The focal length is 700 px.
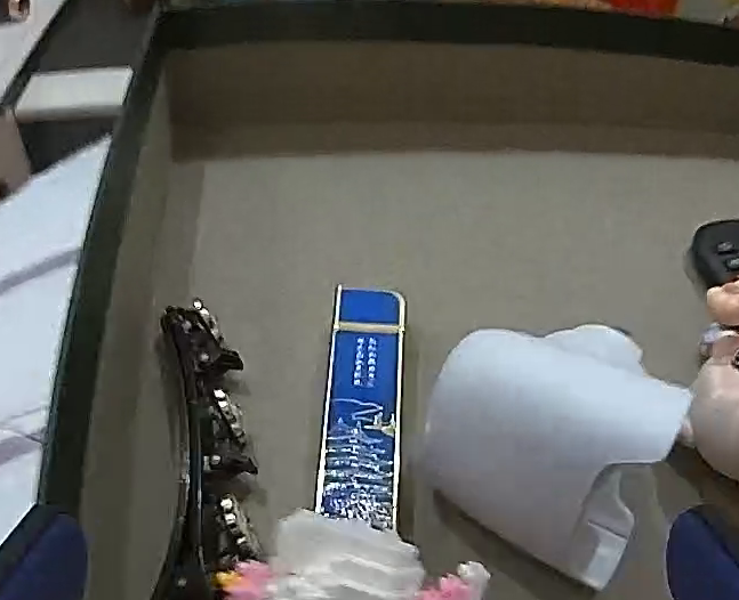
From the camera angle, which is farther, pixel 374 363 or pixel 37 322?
pixel 37 322

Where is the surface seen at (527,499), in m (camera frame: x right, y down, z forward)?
(0.034, 0.043, 0.144)

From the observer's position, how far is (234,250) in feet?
0.75

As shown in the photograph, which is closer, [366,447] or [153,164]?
[366,447]

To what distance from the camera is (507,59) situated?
250 mm

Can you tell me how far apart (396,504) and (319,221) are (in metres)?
0.11

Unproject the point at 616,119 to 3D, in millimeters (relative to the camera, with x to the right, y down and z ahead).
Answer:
(100, -74, 268)

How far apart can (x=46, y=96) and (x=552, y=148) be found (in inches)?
29.92

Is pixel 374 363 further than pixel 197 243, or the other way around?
pixel 197 243

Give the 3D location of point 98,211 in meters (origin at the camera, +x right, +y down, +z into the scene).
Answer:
(-0.067, -0.022, 0.165)

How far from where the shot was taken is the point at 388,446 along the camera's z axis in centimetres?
16.9

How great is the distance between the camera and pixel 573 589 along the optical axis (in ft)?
0.53

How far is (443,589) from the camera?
0.448ft

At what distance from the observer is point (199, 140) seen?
25.6 centimetres

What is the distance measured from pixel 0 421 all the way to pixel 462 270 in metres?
0.15

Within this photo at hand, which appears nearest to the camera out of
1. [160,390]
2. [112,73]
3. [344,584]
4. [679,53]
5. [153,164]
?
[344,584]

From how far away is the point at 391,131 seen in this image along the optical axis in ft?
0.87

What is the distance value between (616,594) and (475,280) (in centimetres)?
10.8

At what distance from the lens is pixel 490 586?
163mm

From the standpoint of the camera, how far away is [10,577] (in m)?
0.08

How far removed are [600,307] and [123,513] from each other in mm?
156

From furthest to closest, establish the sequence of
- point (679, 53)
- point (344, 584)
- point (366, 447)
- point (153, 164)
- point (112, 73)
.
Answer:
point (112, 73), point (679, 53), point (153, 164), point (366, 447), point (344, 584)

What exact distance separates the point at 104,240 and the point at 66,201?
3.71 inches
